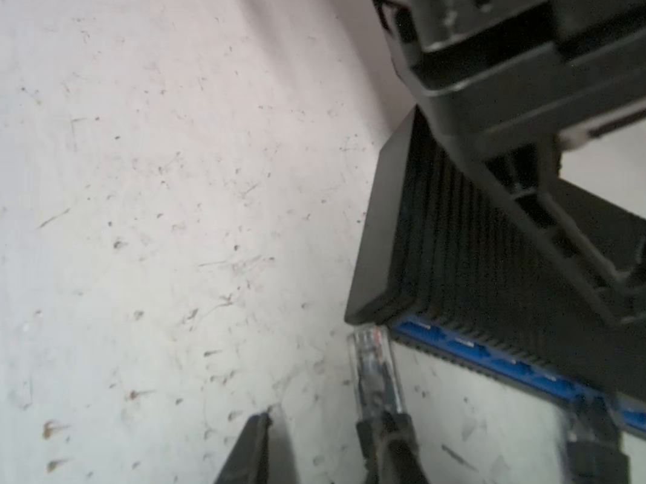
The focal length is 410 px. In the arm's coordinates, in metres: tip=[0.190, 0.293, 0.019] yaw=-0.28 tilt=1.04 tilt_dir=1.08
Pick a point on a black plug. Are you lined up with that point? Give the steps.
Black plug: at (592, 426)
Where the gripper would land if lowered vertically: (300, 434)
Gap right in the picture ~ 0.082 m
Gap up in the picture ~ 0.002 m
Picture right, in the arm's axes = (cos(yaw), sin(yaw)) = (cos(-0.28), sin(-0.28)) = (0.961, -0.276)
Picture up, in the arm's axes = (-sin(yaw), cos(yaw)) = (0.276, 0.961)
Move = gap right * picture right + gap up * picture up = 0.082 * (0.961, -0.276) + 0.002 * (0.276, 0.961) = (0.079, -0.021) m
New position = tip + move = (0.190, 0.293) + (0.079, -0.021) = (0.269, 0.272) m
Distance to move = sqrt(0.079**2 + (-0.021)**2) = 0.082 m
Lined up (within 0.02 m)? 0.082 >= 0.02, so no
